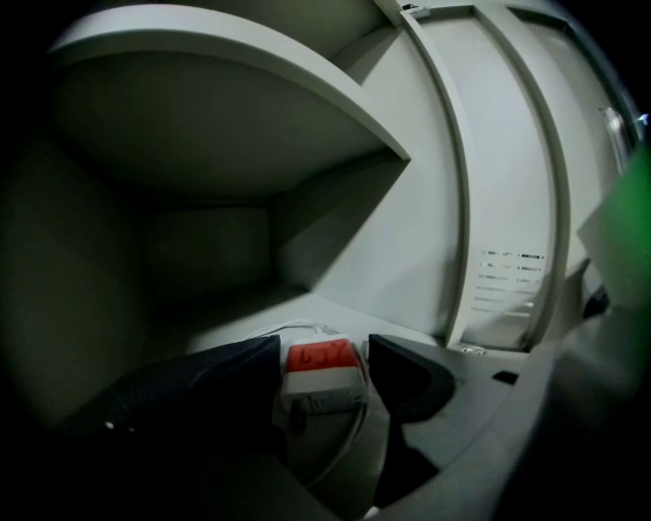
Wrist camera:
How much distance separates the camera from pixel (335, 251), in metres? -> 0.237 m
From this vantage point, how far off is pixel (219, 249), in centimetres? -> 32.0 cm
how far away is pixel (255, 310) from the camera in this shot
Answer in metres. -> 0.242 m
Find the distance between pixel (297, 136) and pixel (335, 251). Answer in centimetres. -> 16.4 cm
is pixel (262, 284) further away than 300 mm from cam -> Yes
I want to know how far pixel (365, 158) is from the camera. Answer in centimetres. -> 16.6 cm
